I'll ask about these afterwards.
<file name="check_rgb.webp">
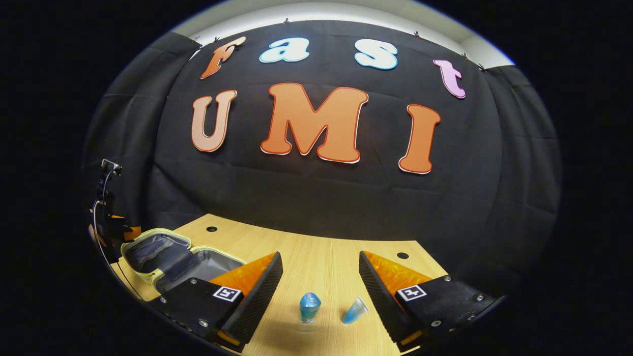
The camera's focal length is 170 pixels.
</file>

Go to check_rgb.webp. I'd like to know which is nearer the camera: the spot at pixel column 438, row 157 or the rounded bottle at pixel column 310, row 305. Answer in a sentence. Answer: From the camera's viewpoint, the closer of the spot at pixel column 438, row 157 and the rounded bottle at pixel column 310, row 305 is the rounded bottle at pixel column 310, row 305.
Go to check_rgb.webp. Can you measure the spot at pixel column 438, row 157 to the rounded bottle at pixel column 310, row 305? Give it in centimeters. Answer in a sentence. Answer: In the real scene, the spot at pixel column 438, row 157 and the rounded bottle at pixel column 310, row 305 are separated by 69.3 cm, point to point.
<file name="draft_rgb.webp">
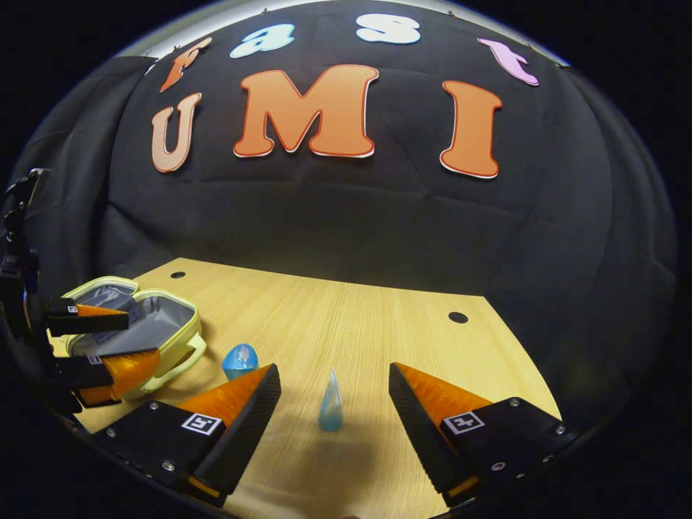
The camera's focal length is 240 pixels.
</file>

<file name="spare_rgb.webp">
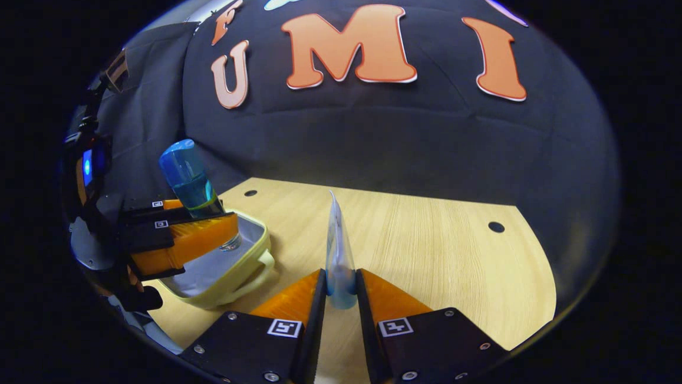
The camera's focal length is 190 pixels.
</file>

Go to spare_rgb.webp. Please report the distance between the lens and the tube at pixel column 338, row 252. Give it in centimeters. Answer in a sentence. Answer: The distance from the camera to the tube at pixel column 338, row 252 is 12.2 cm.
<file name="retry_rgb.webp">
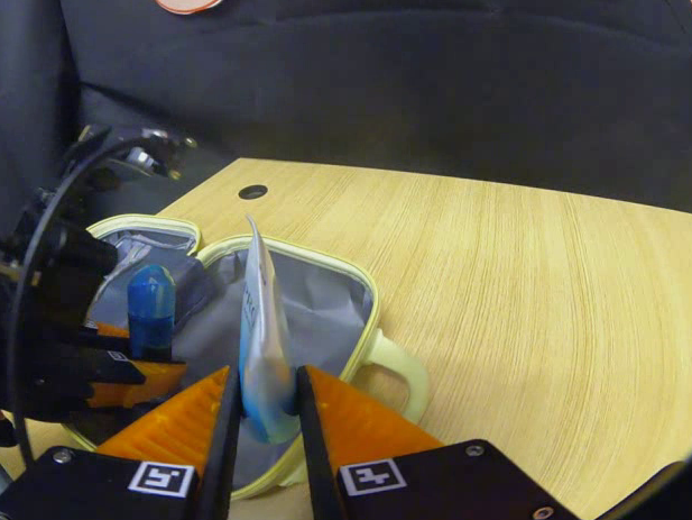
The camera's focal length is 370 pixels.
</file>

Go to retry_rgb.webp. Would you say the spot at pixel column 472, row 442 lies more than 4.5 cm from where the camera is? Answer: yes
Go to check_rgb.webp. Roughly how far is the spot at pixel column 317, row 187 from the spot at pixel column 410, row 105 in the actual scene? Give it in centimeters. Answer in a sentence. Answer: As the crow flies, the spot at pixel column 317, row 187 to the spot at pixel column 410, row 105 is 52.0 cm.
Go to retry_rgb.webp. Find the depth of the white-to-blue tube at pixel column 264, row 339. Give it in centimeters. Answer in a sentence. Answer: Along the camera's viewing axis, the white-to-blue tube at pixel column 264, row 339 is 12.2 cm out.
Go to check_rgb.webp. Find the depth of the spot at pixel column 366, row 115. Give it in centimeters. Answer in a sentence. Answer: The picture puts the spot at pixel column 366, row 115 at a depth of 52.6 cm.
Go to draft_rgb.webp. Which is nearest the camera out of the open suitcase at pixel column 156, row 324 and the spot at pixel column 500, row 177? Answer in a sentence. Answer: Checking the open suitcase at pixel column 156, row 324 against the spot at pixel column 500, row 177, the one with less depth is the open suitcase at pixel column 156, row 324.
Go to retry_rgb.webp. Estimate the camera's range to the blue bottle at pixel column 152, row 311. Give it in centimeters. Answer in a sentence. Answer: The blue bottle at pixel column 152, row 311 is at a depth of 21.9 cm.
